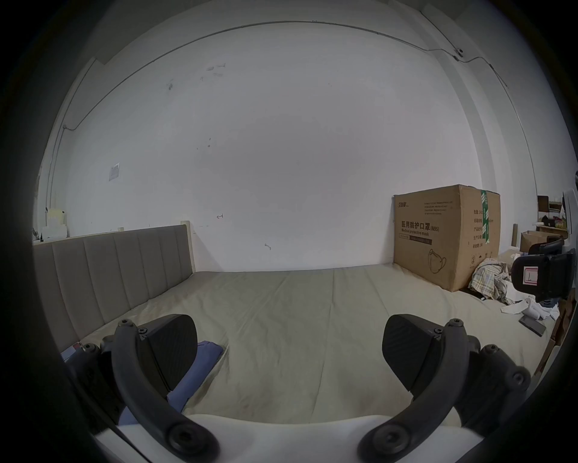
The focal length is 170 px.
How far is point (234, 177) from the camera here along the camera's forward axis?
1103mm

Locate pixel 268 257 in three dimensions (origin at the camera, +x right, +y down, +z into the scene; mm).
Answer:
(-143, 175, 1146)

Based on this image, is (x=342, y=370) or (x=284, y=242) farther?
(x=284, y=242)

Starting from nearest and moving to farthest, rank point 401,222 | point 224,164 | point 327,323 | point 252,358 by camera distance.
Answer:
point 252,358 → point 327,323 → point 401,222 → point 224,164

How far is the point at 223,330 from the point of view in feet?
1.556

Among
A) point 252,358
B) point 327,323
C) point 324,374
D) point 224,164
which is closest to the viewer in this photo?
point 324,374

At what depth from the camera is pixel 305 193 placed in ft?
3.605

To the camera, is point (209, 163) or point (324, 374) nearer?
point (324, 374)

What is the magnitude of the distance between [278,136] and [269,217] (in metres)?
0.569

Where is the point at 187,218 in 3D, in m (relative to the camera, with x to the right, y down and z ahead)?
(-0.770, -0.104, 1.137)

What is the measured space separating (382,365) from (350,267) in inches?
32.57

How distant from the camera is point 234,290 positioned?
80.8cm

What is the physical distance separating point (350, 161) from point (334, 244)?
0.578m

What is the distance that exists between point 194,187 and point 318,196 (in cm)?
90.5

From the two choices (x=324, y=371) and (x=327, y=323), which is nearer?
(x=324, y=371)

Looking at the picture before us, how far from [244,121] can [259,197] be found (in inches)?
23.88

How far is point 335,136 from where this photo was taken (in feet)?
3.426

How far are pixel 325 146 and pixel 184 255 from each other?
47.75 inches

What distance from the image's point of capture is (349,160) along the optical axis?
3.477 feet

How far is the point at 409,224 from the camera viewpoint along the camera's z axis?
3.016 ft

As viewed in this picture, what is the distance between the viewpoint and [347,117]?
1.019 metres

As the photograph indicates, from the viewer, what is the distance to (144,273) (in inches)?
24.92

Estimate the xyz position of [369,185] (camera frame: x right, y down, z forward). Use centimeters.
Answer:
(55.8, -32.1, 107.5)
